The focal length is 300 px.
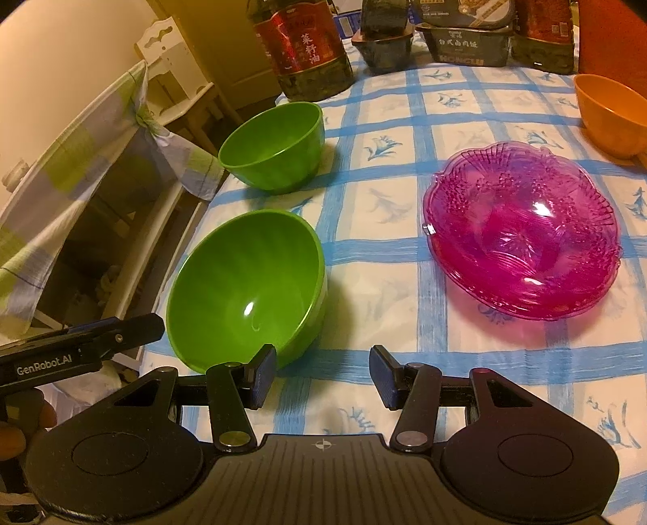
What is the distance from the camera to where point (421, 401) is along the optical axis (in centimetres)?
7.2

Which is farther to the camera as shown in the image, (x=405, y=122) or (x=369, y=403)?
(x=405, y=122)

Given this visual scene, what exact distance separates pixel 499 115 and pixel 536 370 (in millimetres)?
360

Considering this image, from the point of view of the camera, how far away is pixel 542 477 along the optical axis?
0.121ft

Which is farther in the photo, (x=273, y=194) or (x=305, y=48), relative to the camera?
(x=305, y=48)

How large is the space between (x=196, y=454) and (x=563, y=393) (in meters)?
0.244

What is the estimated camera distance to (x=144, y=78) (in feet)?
1.966

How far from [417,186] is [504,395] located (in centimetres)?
28.8

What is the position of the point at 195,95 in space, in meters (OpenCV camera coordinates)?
(-0.673, -0.977, 1.284)

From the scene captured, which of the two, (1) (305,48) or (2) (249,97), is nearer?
(1) (305,48)

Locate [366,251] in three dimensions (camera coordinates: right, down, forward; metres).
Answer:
(0.044, -0.028, 0.296)

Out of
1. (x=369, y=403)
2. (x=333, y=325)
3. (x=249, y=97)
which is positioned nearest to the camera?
(x=369, y=403)

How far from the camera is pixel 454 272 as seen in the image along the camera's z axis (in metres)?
0.210

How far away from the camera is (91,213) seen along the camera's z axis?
1.017 meters

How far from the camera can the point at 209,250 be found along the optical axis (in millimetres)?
279

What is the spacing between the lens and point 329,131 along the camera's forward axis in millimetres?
445

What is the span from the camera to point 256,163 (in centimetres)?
31.7

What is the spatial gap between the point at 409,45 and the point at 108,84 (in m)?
1.593

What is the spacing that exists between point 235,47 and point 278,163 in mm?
1915

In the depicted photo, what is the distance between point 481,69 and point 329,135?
13.93 inches

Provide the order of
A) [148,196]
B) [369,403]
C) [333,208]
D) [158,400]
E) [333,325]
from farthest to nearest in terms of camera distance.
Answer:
[148,196] > [333,208] > [333,325] > [369,403] > [158,400]

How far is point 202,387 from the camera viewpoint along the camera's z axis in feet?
0.277

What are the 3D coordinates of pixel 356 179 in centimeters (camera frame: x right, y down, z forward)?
(4.2, -12.3, 35.8)
